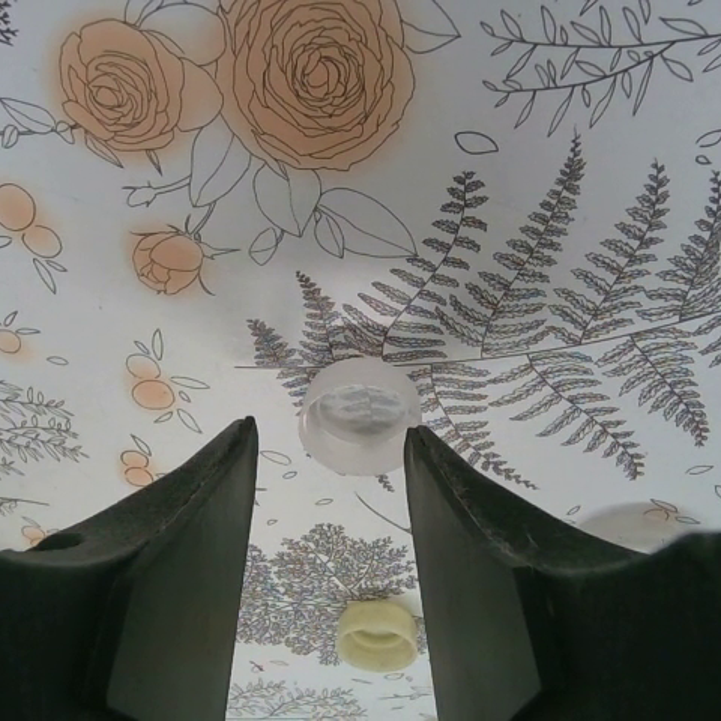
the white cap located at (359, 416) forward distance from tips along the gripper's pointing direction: 0.01 m
